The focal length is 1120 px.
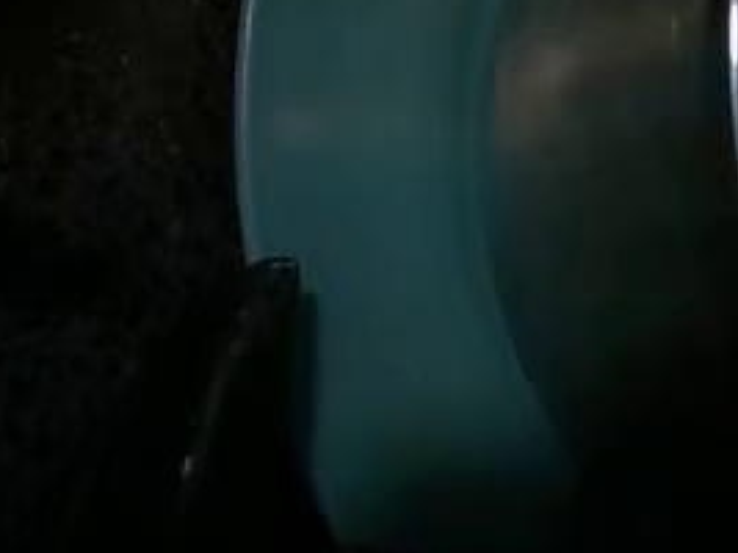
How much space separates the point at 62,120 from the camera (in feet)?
0.449

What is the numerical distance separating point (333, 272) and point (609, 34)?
4.5cm

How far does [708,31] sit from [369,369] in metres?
0.063

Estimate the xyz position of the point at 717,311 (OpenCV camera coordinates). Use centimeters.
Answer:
(3.2, 0.3, 10.2)

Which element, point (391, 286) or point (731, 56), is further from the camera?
point (391, 286)

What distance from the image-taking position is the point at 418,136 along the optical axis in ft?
0.482

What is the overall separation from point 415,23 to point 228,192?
0.110ft

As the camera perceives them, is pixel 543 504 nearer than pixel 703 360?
No

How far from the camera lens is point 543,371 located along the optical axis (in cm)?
14.4

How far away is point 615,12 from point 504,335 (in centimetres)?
4.7

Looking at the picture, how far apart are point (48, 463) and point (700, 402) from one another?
7.5 cm

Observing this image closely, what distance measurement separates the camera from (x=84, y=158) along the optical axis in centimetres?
13.7

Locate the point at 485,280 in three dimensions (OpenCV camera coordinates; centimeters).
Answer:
(1.6, 0.0, 14.9)

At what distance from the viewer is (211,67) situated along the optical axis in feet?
0.461

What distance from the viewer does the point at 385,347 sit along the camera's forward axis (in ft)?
0.466

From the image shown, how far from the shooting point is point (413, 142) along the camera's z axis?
147mm

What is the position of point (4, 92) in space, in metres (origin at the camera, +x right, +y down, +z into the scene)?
(-0.043, -0.022, 0.135)

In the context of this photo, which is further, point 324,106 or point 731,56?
point 324,106

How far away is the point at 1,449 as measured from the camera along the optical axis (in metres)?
0.135

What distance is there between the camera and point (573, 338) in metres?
0.135

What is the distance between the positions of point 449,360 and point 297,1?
1.96 inches
